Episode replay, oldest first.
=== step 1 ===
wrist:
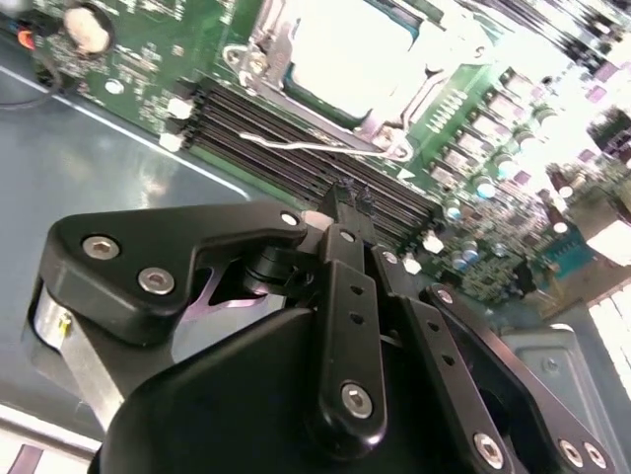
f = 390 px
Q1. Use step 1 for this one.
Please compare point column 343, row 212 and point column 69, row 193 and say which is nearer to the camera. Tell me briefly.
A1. Point column 343, row 212, it seems.

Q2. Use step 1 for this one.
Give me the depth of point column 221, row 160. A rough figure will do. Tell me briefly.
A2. Estimated at 219 millimetres.

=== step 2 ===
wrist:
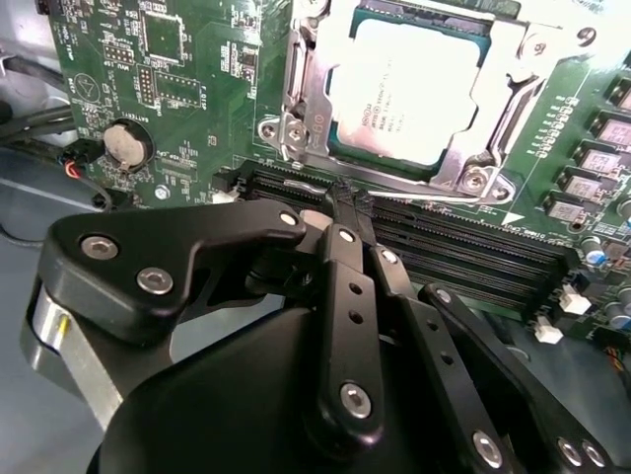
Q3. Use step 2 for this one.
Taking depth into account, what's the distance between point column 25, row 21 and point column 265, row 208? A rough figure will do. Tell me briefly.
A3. Close to 159 millimetres.

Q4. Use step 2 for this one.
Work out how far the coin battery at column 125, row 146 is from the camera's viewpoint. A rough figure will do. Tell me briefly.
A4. I'd estimate 175 millimetres.

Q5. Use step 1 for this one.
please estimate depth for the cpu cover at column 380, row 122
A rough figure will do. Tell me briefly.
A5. It's roughly 184 millimetres from the lens.

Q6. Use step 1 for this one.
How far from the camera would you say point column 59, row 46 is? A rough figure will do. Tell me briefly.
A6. Its depth is about 195 millimetres.

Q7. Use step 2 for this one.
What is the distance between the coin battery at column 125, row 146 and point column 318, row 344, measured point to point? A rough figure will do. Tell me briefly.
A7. Looks like 146 millimetres.

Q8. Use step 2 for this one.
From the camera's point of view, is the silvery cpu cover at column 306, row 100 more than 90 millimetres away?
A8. yes

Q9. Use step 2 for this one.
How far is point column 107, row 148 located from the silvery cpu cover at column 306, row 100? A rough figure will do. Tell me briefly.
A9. About 101 millimetres, straight-line.

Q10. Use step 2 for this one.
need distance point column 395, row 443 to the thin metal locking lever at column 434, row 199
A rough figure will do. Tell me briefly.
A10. Around 108 millimetres, point to point.

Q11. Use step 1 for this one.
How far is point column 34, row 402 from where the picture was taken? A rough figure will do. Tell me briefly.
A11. I'd say 111 millimetres.

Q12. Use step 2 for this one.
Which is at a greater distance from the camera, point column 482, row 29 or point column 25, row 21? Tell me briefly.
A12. It would be point column 25, row 21.

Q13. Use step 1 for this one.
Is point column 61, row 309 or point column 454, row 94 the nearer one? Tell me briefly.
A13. Going with point column 61, row 309.

